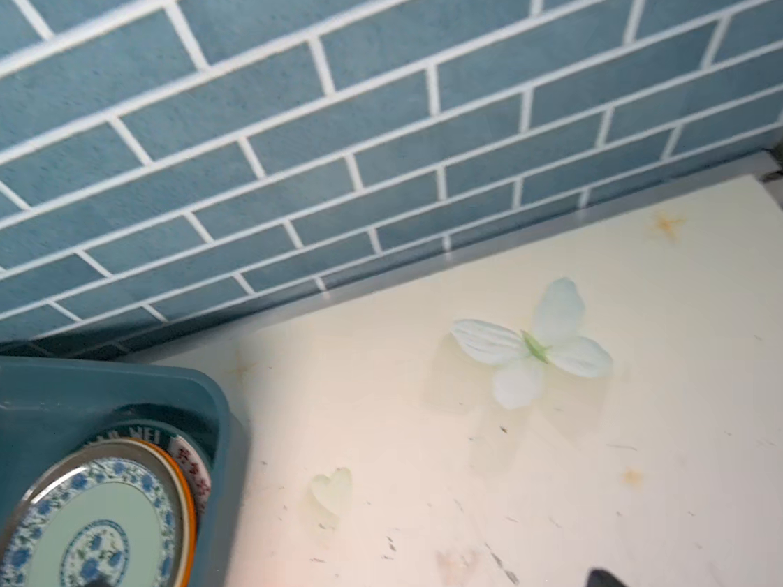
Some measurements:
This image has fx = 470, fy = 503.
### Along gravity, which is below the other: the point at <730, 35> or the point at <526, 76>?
point at <730, 35>

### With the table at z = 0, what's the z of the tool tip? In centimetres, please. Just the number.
26.2

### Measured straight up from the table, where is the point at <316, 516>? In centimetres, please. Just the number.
0.0

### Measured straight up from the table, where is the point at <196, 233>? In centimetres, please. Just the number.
10.5

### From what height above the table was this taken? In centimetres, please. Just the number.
36.7

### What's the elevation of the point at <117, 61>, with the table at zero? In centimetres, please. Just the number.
23.7

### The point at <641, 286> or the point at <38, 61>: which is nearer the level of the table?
point at <641, 286>

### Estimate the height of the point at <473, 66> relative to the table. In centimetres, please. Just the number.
16.0

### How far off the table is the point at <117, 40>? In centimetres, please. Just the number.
24.6

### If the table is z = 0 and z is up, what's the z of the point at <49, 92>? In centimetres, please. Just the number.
23.6

